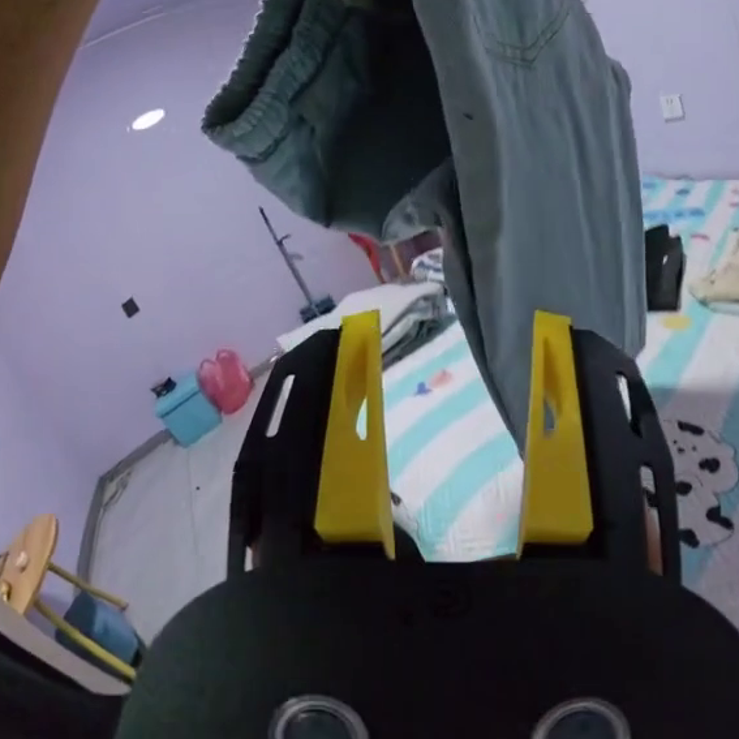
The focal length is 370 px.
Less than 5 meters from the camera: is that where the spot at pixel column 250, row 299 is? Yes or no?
yes
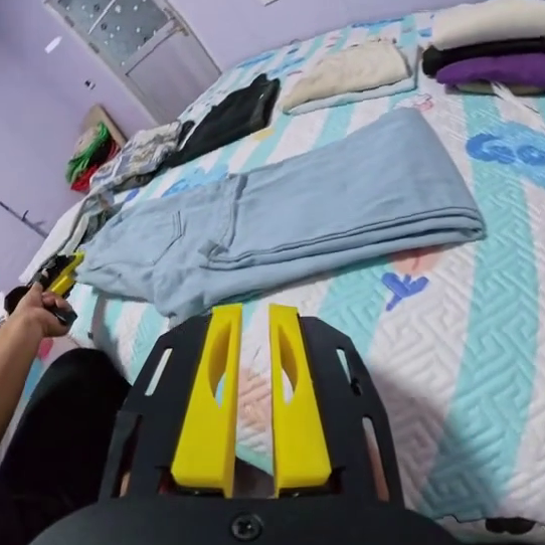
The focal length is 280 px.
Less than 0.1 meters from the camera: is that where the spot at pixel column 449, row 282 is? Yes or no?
no
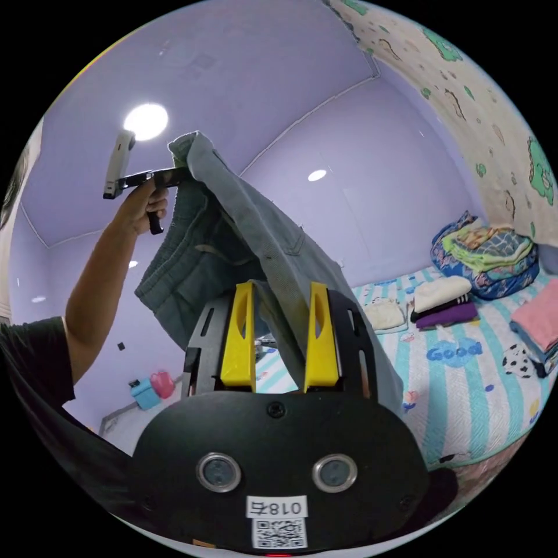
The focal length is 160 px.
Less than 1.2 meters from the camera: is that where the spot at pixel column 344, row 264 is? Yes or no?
no
